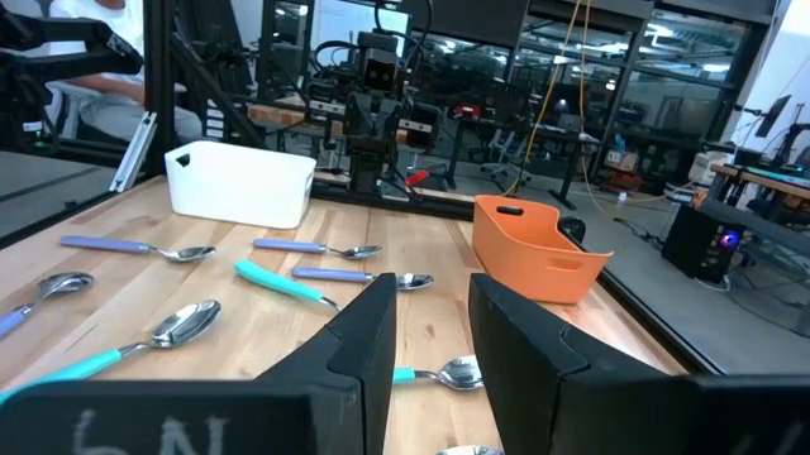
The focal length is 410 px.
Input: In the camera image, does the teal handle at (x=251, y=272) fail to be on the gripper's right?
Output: Yes.
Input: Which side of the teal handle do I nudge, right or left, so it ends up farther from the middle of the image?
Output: Right.
